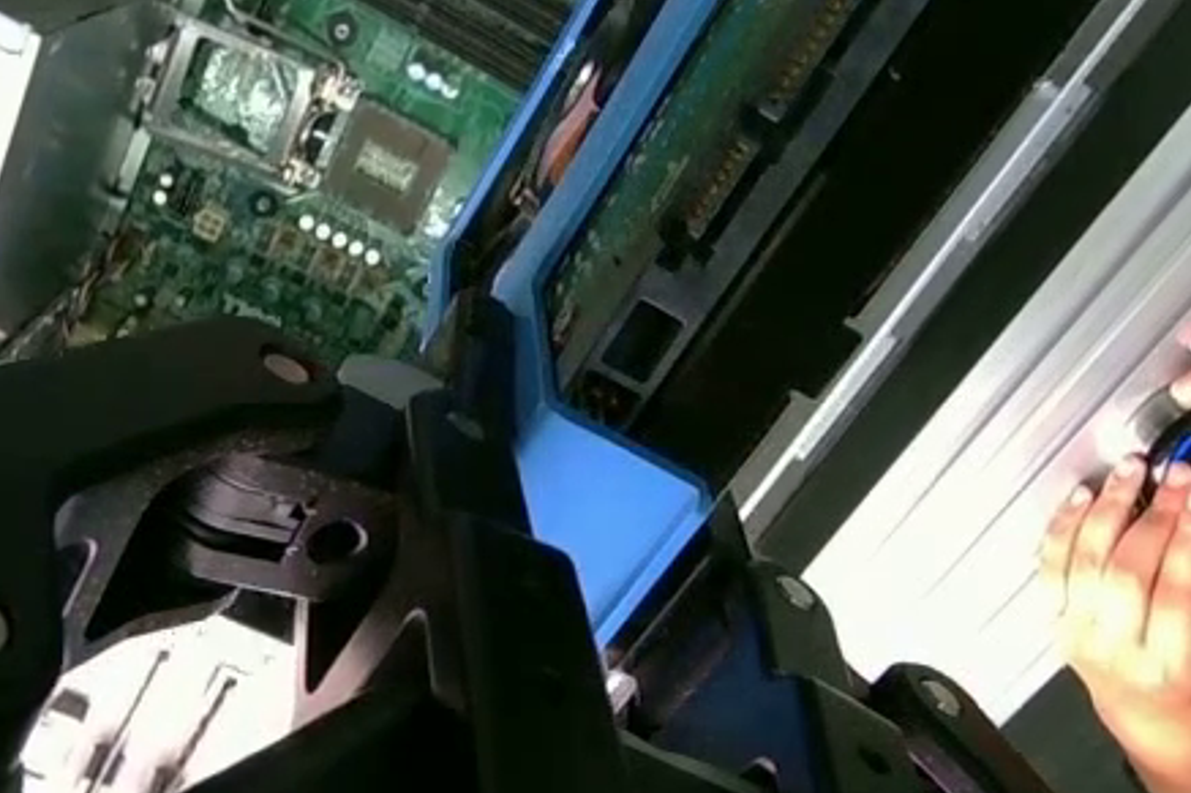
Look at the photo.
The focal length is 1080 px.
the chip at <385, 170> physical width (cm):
4.1
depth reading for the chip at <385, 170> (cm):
42.4
